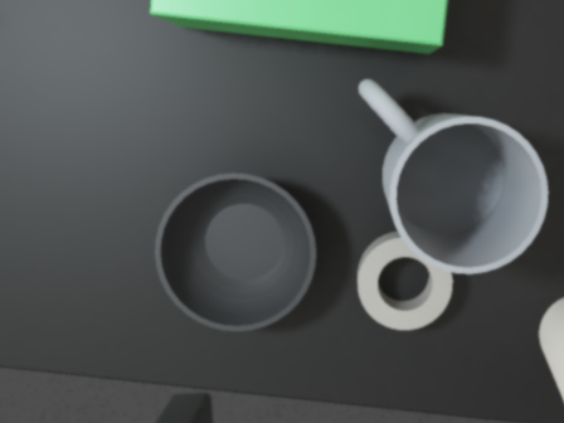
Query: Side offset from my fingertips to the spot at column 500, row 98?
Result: Probably 6.3 cm right.
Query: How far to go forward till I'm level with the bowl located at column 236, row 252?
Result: Looks like 25.9 cm.
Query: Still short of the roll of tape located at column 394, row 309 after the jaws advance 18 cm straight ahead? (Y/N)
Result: Y.
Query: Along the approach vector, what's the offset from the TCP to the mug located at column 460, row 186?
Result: Roughly 26.2 cm.
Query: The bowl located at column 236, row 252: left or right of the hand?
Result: Confirmed: left.
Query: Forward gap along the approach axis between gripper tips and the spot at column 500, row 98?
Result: 26.7 cm forward.
